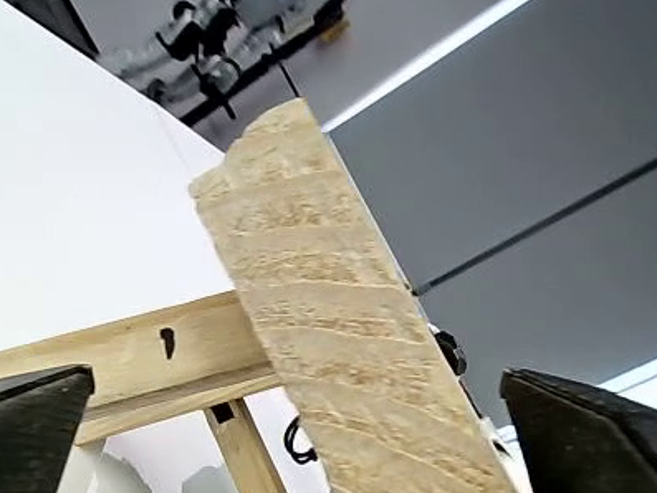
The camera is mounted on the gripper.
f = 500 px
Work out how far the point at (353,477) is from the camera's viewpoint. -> 7.3 cm
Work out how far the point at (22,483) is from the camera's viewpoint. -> 6.9 cm
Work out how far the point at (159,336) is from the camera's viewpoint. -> 12.4 cm
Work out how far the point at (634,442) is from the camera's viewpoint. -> 6.1 cm
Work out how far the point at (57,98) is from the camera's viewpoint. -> 51.7 cm
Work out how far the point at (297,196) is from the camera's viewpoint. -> 9.6 cm
